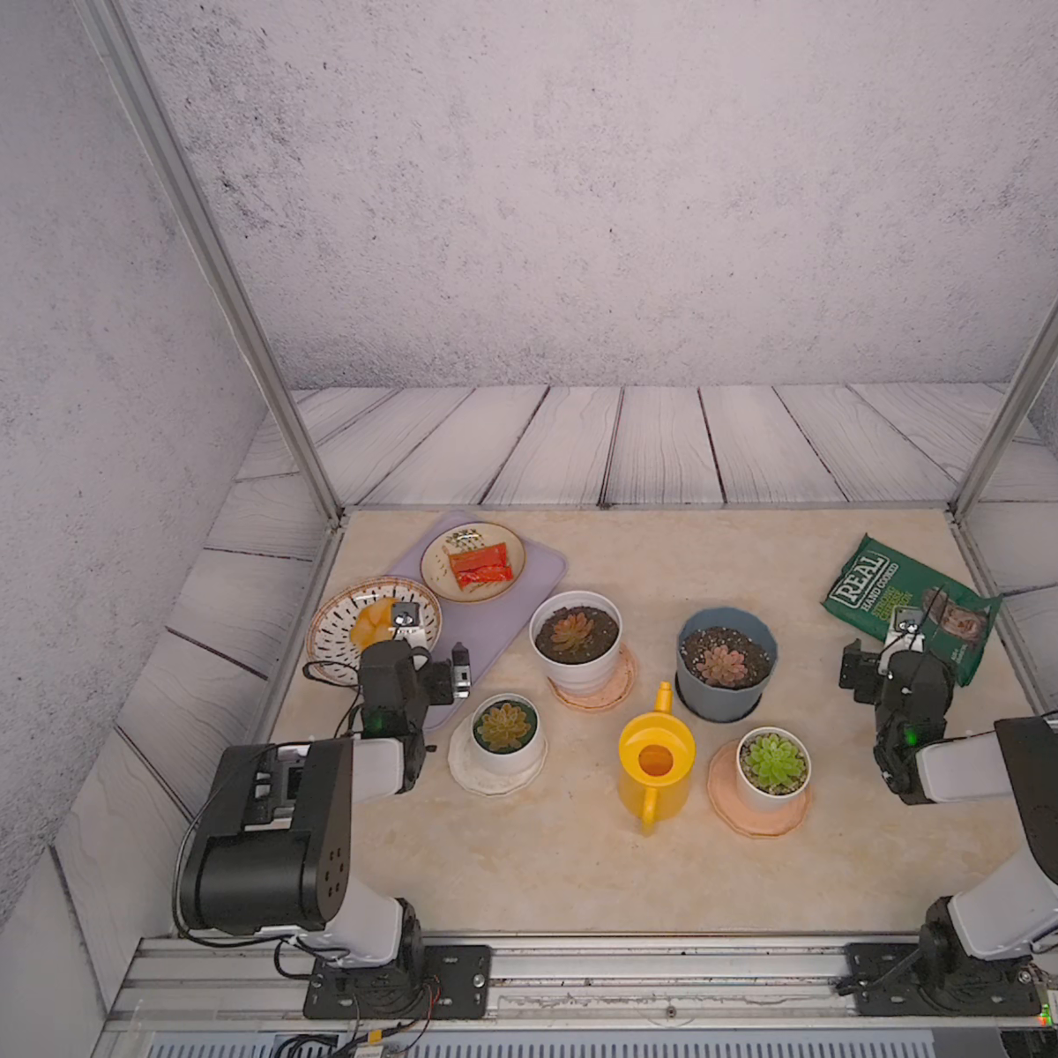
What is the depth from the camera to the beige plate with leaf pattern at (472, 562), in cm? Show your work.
True size ≈ 18.4 cm
Edges: (419, 562), (526, 562)
Size in the image = 526 - 419 = 107 px
Focal length ≈ 670 px
Depth = focal length × true size / size in the image = 670 × 18.4 / 107 = 115.2 cm
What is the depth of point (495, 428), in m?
1.142
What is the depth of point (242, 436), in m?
0.994
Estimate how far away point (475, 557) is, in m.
1.131
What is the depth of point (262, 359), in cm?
100.4
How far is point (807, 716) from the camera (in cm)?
96.3
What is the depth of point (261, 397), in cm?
104.9
